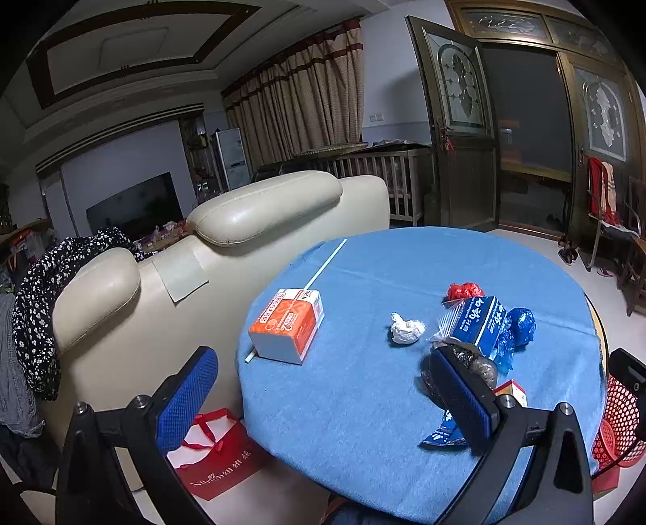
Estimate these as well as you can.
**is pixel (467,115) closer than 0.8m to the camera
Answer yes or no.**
no

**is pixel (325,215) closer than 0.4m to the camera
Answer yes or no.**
no

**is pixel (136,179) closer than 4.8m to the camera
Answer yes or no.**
yes

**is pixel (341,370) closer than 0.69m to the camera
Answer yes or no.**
yes

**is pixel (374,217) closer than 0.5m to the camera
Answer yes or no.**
no

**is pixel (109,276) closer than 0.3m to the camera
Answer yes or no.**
no

